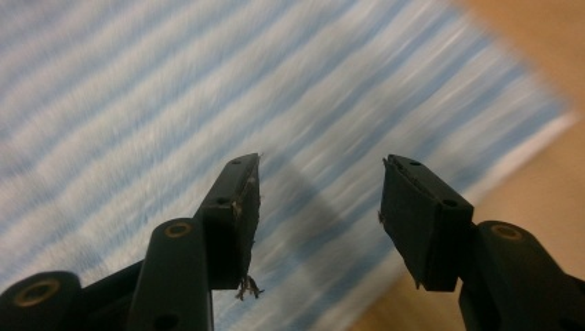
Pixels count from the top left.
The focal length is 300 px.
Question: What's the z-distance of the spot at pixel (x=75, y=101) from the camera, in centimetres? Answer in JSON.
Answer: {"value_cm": 14.5}

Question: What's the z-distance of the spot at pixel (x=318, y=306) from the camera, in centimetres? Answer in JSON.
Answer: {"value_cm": 12.0}

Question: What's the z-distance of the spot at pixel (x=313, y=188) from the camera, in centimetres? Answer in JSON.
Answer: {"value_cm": 13.0}

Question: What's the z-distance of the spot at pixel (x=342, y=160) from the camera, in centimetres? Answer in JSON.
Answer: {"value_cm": 13.0}

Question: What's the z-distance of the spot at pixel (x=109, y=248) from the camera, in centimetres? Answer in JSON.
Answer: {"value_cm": 12.9}

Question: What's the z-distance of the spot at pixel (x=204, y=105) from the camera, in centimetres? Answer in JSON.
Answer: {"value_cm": 14.0}

